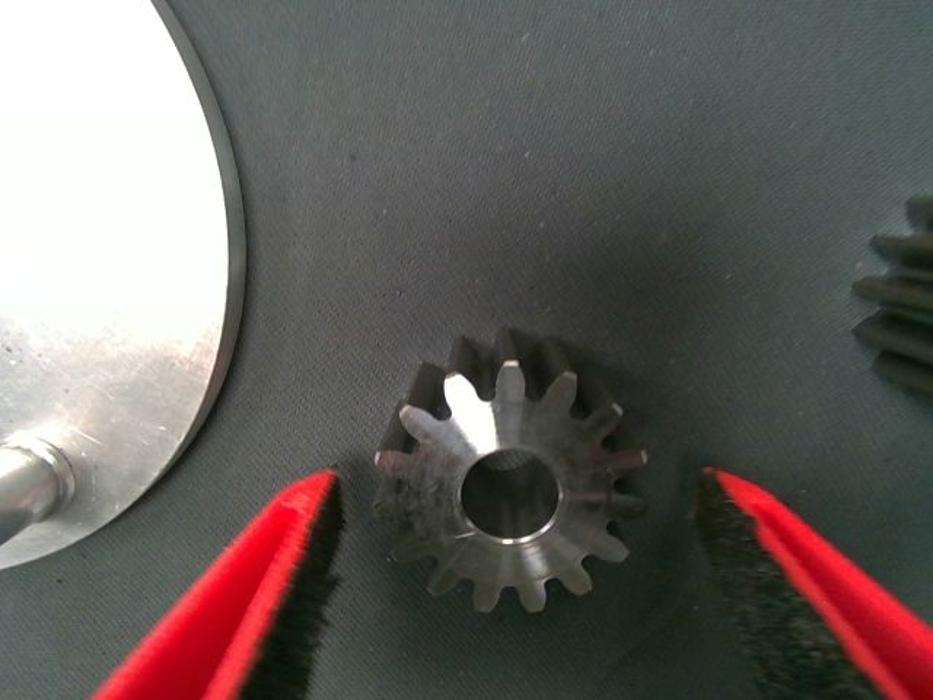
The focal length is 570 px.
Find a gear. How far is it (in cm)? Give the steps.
Location: (497, 489)
Endpoints: (412, 387), (582, 558)
Apparent span = sqrt((582 - 412)^2 + (558 - 387)^2) = 241 px
True span: about 3.8 cm
Depth = focal length * true span / apparent span = 570 * 3.8 / 241 = 9.0 cm
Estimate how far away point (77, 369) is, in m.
0.10
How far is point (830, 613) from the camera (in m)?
0.06
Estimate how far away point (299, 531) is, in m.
0.08
